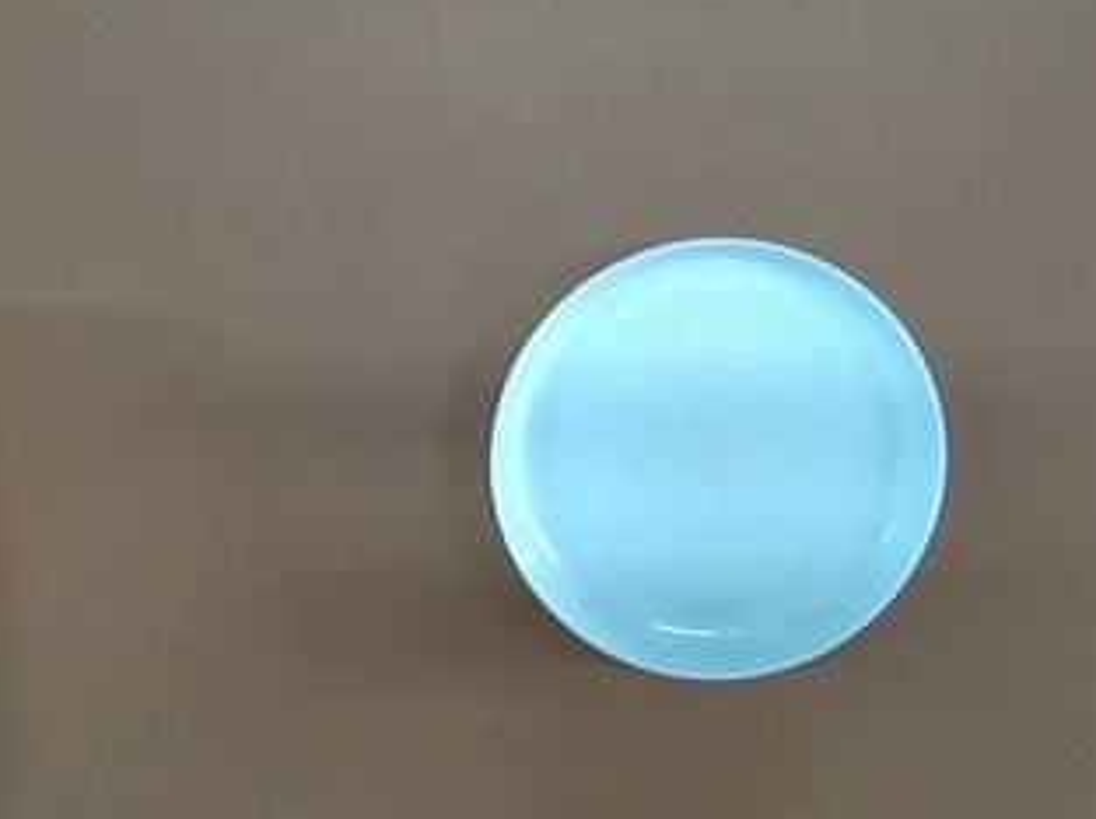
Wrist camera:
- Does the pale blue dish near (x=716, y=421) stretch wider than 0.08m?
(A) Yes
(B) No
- (A)
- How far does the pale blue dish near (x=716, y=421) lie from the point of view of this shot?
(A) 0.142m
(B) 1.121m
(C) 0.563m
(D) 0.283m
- (C)
